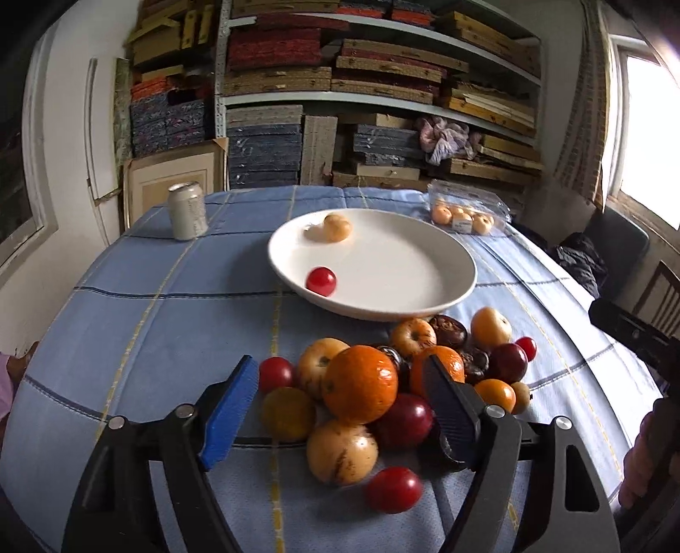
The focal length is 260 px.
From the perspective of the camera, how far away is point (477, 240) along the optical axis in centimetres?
44.5

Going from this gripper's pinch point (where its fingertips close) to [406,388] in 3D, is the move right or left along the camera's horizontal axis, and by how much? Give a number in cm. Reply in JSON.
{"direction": "right", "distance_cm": 4.6}

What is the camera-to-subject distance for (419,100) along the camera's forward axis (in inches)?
40.97

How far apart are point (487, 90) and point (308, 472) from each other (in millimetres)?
1840

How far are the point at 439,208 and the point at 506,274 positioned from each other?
198 mm

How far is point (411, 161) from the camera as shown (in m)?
1.257

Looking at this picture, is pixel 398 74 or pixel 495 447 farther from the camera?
pixel 398 74

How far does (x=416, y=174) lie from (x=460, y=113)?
45.9 cm

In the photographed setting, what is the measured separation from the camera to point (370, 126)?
1.142 meters

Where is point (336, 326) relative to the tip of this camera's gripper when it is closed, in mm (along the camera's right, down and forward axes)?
(-5, 0, 120)

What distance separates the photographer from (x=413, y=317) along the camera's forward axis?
0.219 metres

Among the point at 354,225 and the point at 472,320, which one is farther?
the point at 354,225

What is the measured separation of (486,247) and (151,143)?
1.671 m

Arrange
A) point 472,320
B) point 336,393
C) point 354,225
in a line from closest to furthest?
point 336,393 → point 472,320 → point 354,225

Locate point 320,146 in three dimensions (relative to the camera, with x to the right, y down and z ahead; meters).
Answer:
(-0.109, -0.737, 1.209)

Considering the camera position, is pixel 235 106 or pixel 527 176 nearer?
pixel 235 106

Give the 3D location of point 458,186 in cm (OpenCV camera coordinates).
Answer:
(25.4, -22.4, 49.9)

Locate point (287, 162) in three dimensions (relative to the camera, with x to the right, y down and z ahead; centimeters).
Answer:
(-28.1, -65.9, 122.3)

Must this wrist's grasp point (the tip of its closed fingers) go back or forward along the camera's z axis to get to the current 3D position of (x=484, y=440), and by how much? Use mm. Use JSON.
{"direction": "back", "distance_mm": 71}

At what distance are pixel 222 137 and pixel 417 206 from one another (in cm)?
106.7

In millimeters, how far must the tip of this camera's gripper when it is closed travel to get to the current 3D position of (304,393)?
48

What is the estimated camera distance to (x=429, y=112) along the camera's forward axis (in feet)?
3.576

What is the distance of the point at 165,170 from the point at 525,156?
2056mm

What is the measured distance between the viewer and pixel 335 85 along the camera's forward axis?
981 mm

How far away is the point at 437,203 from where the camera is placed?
0.490m

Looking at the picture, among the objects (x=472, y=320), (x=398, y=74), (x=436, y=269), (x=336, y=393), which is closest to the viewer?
(x=336, y=393)

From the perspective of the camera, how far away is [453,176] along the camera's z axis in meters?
1.244
